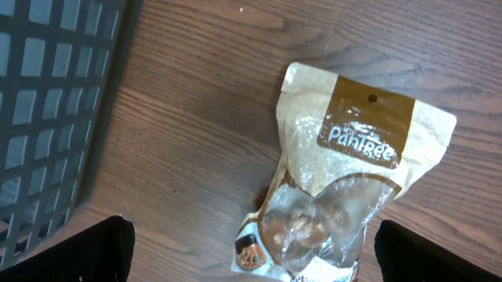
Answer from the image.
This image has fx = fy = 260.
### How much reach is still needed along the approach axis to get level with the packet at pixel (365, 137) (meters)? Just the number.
0.120

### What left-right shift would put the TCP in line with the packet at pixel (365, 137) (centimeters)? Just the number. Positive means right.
9.5

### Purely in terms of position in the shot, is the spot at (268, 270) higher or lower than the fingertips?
lower

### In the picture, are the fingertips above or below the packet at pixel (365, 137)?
below

